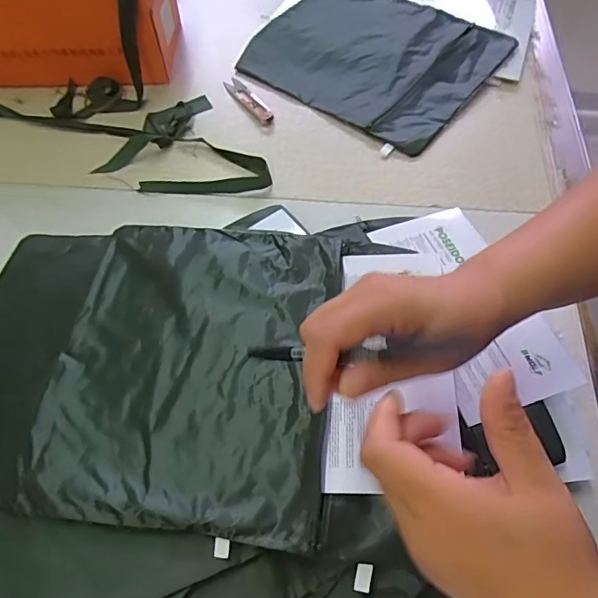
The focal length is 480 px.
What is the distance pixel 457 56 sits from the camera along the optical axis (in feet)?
2.264

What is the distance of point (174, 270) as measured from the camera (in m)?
0.441

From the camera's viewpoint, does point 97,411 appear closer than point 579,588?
No

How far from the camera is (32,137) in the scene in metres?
0.614

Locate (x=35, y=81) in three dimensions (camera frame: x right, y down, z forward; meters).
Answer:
(-0.329, -0.267, 0.643)

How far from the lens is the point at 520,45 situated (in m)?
0.723

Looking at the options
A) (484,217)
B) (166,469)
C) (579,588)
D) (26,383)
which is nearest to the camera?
(579,588)

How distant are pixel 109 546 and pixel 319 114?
0.522 m

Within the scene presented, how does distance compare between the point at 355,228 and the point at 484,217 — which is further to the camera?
the point at 484,217

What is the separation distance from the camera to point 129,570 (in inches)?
12.28

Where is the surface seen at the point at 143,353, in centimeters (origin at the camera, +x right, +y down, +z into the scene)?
(-13.0, 4.7, 40.4)

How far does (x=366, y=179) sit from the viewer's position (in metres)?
0.564

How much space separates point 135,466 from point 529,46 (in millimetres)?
757

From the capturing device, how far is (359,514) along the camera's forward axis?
32.2cm

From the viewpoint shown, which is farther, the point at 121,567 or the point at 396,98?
the point at 396,98

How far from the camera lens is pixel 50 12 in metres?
0.566

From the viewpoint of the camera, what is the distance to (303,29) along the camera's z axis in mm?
721

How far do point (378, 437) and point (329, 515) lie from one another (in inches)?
5.40

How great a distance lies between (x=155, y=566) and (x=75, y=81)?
588 mm

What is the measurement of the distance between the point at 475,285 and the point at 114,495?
27.9 cm

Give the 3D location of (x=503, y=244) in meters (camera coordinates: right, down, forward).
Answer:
(0.132, -0.034, 0.317)

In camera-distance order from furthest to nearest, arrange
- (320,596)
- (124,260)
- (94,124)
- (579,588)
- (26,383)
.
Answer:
(94,124) → (124,260) → (26,383) → (320,596) → (579,588)

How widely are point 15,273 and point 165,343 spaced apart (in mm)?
195
